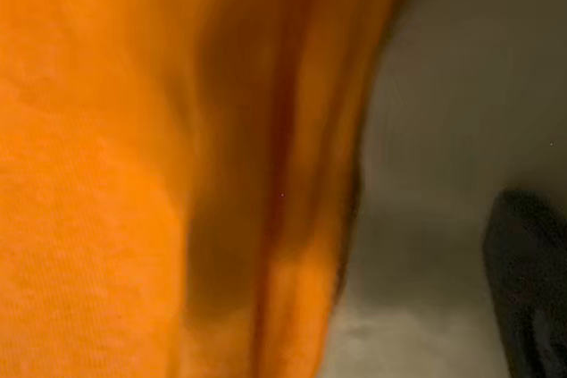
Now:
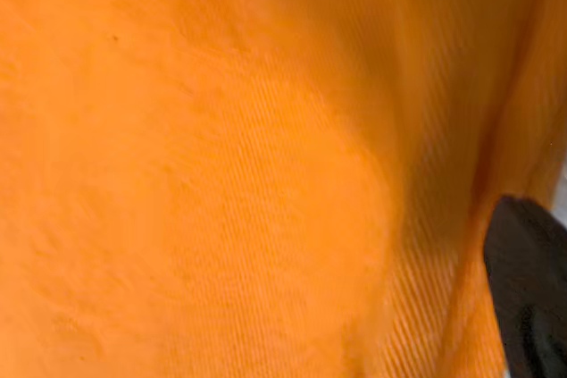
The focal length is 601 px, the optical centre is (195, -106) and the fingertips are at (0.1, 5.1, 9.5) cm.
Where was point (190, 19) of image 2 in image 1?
[15, 5]
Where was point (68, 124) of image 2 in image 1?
out of view
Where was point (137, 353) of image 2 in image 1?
out of view
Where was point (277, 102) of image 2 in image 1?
[102, 83]
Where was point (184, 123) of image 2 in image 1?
[14, 119]
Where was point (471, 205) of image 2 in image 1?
[281, 172]
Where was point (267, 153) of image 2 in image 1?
[97, 140]
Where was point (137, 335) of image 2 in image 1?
out of view
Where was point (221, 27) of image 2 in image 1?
[46, 10]
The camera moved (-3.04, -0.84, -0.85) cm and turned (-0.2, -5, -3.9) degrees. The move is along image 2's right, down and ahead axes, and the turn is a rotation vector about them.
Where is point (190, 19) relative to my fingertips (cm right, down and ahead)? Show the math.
Same point in image 1: (15, 5)
Lens distortion: small
Without the rotation = (15, 5) rotated by (0.2, 5, 3.9) degrees = (64, -10)
Parallax in x = 64 - 190 = -126 px
Pixels from centre = 64 - 195 = -131 px
Depth = (focal length · move right - pixels from centre · move ahead) / parallax = (601 · (-3.04) - (-131) · (-0.85)) / (-126) = (-1827.04 - 111.35) / (-126) = -1938.39 / (-126) = 15.4 cm
Right of the camera ≈ -0.1 cm
Down from the camera ≈ 3.0 cm
Offset = (right, down, depth) - fingertips = (-0.1, 3.0, 15.4) - (0.1, 5.1, 9.5) = (-0.2, -2.1, 5.9) cm
If I closed now, would that point be between the fingertips? no
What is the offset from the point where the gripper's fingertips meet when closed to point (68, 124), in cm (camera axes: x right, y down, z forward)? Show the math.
Same point in image 1: out of view, so can't triangulate
Depth by eye ≈ 17.1 cm
Right of the camera ≈ -3.6 cm
Down from the camera ≈ 6.1 cm
Offset = (right, down, depth) - fingertips = (-3.6, 6.1, 17.1) - (0.1, 5.1, 9.5) = (-3.7, 1.0, 7.6) cm
If I closed now, would that point be between the fingertips? no
